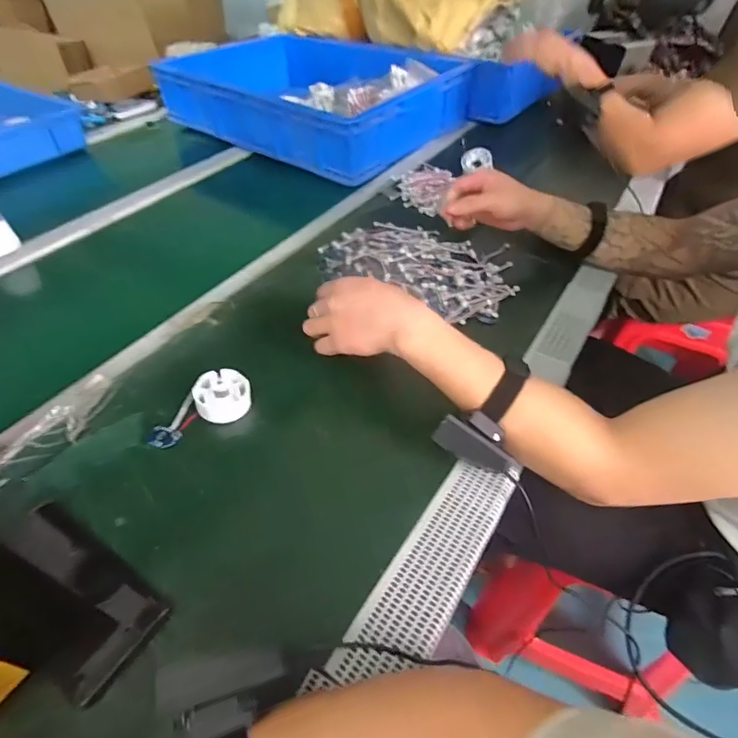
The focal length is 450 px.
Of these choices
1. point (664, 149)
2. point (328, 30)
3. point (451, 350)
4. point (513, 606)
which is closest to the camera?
point (451, 350)

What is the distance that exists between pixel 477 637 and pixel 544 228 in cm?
84.1

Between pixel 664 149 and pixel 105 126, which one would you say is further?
pixel 105 126

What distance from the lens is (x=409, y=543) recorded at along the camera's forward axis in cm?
38.1

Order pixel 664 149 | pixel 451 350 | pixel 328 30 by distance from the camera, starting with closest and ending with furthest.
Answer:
pixel 451 350 < pixel 664 149 < pixel 328 30

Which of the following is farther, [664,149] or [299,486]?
[664,149]

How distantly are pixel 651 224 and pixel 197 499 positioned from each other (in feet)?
2.180

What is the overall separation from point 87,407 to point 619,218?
69.7cm

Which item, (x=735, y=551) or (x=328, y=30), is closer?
(x=735, y=551)

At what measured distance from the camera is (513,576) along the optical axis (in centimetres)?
86.5

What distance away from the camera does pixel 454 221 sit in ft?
2.062

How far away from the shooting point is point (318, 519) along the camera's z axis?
54.1 cm

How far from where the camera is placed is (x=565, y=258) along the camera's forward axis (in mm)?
677

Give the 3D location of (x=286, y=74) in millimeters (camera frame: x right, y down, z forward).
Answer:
(-218, -778, 1203)

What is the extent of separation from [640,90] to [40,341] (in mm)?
1291

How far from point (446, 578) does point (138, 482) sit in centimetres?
28.7

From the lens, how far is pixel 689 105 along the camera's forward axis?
0.687 m

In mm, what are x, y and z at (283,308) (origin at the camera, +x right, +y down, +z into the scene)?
(-109, -77, 579)

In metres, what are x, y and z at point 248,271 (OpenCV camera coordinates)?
(-0.178, -0.145, 0.674)

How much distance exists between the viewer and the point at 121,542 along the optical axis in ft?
1.271

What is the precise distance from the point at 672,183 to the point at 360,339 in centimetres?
77.1

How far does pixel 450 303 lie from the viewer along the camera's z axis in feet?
1.902

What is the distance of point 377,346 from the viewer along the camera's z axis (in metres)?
0.447
